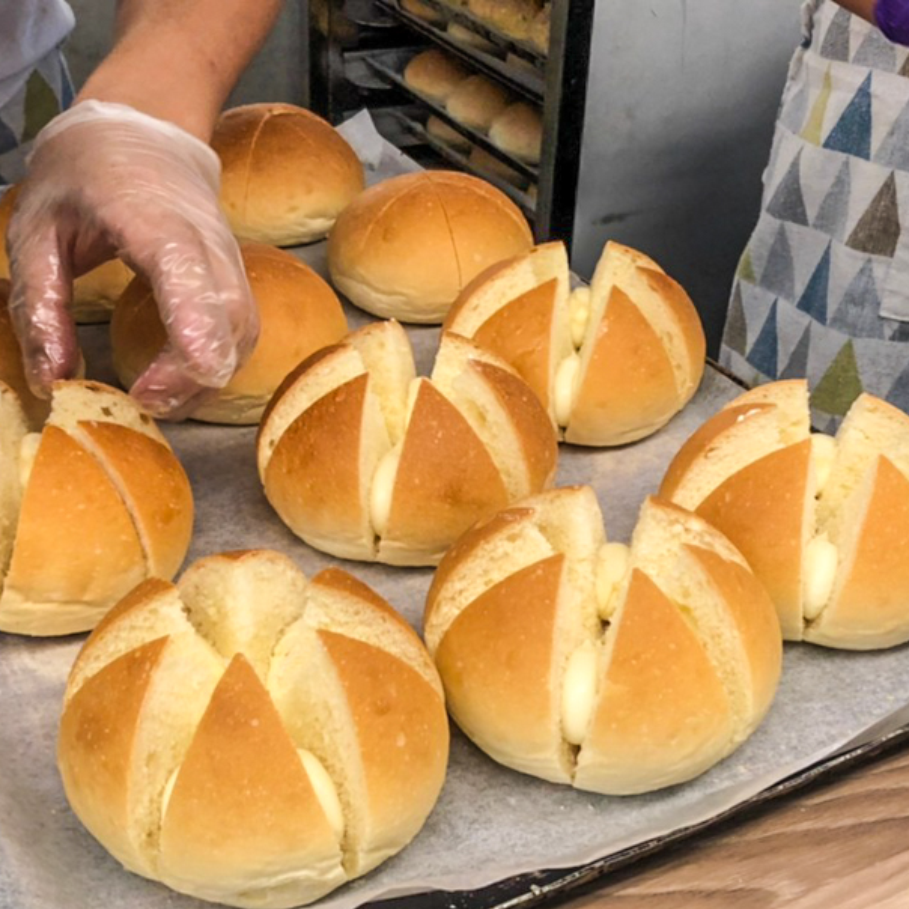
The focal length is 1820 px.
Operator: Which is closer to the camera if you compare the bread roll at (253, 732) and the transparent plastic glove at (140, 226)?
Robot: bread roll
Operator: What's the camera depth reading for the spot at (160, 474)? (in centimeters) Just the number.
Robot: 70.3
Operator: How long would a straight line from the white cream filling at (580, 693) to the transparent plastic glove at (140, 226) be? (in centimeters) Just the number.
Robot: 25.5
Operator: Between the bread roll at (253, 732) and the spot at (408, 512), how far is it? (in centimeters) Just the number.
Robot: 16.2
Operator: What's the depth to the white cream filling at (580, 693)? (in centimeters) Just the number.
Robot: 61.3
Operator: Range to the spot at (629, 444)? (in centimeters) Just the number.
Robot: 80.6
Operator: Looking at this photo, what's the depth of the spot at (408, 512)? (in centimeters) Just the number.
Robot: 70.8
